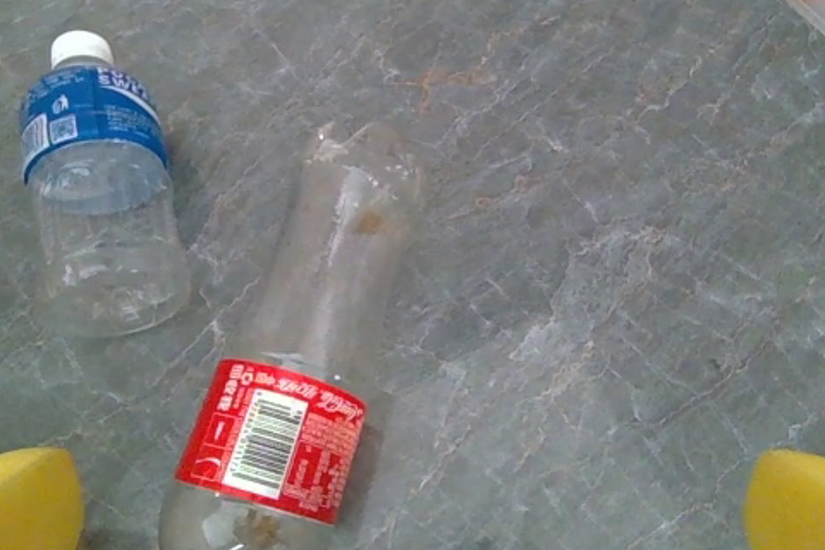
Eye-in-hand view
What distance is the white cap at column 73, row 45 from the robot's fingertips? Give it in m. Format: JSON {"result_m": 0.333}
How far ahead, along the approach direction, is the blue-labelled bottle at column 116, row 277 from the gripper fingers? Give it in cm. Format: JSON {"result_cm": 17.2}
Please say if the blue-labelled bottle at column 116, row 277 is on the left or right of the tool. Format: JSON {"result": "left"}
